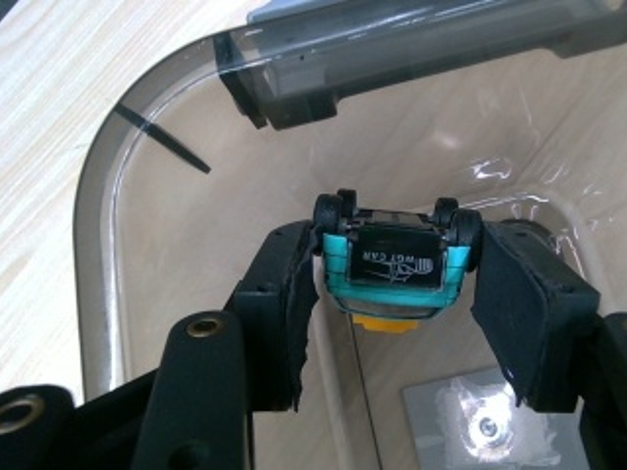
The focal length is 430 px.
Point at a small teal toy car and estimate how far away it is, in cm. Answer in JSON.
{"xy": [398, 255], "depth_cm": 10.4}
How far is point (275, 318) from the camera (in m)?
0.074
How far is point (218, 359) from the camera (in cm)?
6.2
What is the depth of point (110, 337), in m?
0.076
